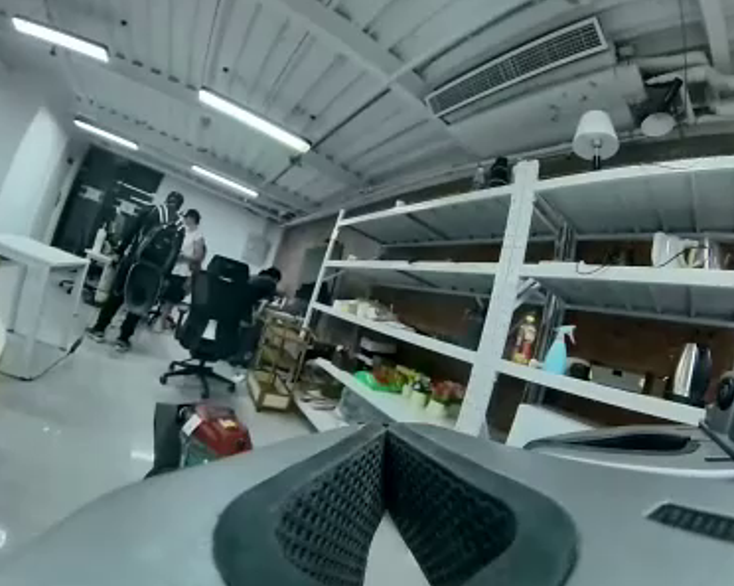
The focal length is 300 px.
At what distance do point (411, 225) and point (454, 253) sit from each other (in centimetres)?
42.5

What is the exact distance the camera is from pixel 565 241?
1.566 metres

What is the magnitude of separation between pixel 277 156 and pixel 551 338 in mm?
4209

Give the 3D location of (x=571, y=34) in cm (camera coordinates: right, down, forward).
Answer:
(100.8, -128.8, 100.6)

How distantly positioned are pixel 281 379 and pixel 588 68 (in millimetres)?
3417

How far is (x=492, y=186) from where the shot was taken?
59.85 inches

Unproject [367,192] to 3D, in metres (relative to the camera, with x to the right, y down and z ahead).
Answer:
(0.008, -1.374, 3.953)

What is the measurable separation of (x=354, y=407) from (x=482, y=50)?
2811 mm

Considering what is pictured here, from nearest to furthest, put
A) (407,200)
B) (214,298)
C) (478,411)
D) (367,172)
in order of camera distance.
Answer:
1. (478,411)
2. (214,298)
3. (407,200)
4. (367,172)

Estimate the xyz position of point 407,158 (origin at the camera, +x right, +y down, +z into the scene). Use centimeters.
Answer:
(45.7, -154.0, 322.4)

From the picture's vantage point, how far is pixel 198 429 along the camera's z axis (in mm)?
1090

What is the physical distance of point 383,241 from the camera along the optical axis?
315.5 centimetres

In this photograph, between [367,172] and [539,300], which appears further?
[367,172]

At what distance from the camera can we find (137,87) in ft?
9.440

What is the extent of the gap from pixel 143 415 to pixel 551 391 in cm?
245.0

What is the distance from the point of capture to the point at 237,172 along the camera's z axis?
4.896 m

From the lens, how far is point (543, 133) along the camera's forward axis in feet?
5.520

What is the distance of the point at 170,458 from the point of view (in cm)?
111.3

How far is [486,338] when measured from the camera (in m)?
1.230

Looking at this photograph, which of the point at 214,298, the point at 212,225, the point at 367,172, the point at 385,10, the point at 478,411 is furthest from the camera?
the point at 212,225

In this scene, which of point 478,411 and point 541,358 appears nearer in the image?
point 478,411

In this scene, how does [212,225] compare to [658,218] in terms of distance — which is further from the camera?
[212,225]

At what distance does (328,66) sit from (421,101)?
0.858 m
